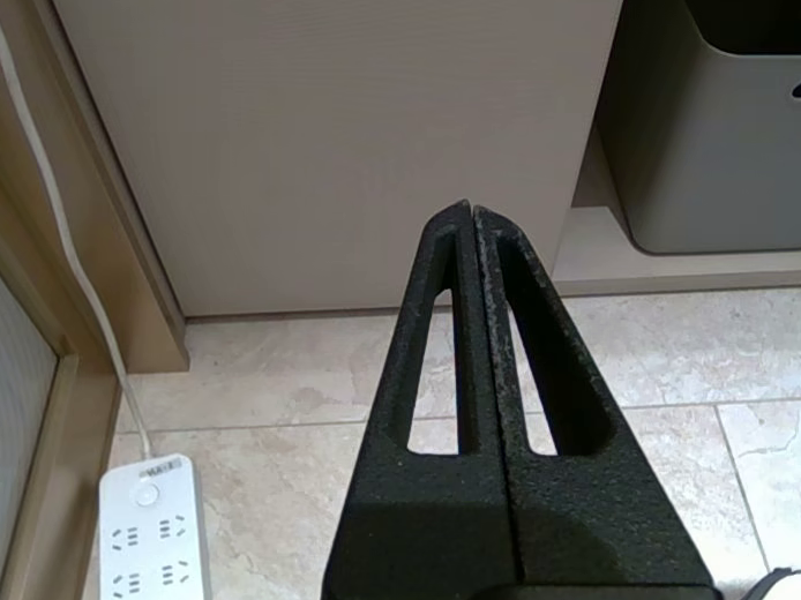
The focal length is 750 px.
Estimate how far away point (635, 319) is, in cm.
86.0
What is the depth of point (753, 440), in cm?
77.4
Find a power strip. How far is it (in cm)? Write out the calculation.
Position in the image: (152, 538)
Opposite edges: (99, 552), (204, 551)
Size in the image = √((204 − 99)² + (552 − 551)²) = 105 px
Physical size ≈ 9.7 cm
Depth = focal length × physical size ÷ size in the image = 750 × 9.7 ÷ 105 = 69.3 cm
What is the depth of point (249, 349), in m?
0.834
